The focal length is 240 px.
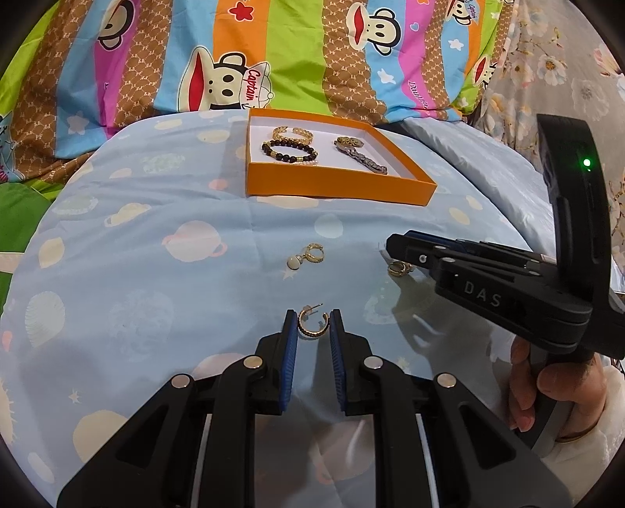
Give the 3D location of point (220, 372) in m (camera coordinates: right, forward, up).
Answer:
(-0.047, 0.105, -0.060)

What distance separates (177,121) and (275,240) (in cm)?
32.4

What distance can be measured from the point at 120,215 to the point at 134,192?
34mm

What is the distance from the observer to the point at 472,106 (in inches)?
30.50

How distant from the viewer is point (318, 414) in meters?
0.101

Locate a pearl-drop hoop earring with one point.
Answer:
(307, 256)

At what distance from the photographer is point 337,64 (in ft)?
1.512

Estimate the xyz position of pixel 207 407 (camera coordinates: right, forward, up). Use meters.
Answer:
(-0.036, 0.064, -0.052)

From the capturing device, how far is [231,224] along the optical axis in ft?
0.582

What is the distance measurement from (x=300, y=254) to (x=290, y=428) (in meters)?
0.114

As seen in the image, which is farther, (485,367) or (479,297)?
(485,367)

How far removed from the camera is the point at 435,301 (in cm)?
16.5

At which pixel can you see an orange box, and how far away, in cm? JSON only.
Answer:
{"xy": [336, 186], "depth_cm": 21.7}

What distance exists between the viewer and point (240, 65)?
39.7cm

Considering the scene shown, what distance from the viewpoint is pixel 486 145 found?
644mm

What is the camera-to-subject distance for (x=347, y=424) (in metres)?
0.099

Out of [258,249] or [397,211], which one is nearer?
[258,249]

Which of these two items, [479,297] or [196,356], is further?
[196,356]

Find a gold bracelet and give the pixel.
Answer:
(293, 133)

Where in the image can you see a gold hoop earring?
(313, 326)

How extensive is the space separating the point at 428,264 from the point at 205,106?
0.507m
